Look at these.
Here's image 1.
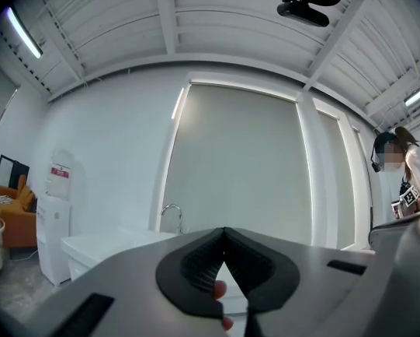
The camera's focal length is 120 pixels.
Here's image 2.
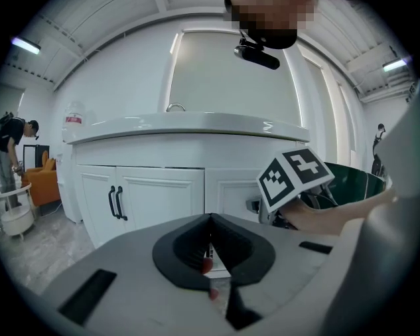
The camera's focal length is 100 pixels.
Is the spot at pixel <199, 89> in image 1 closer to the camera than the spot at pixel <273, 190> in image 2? No
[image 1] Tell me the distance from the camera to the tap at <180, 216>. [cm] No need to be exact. 75 cm
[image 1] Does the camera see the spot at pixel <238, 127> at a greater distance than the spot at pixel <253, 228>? Yes
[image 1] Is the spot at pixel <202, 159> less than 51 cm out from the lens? No
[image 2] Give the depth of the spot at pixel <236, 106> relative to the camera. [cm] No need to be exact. 84 cm
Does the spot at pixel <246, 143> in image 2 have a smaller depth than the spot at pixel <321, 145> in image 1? Yes
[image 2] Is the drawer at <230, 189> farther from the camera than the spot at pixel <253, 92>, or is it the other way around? The spot at pixel <253, 92>
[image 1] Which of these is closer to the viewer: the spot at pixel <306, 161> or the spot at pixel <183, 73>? The spot at pixel <306, 161>
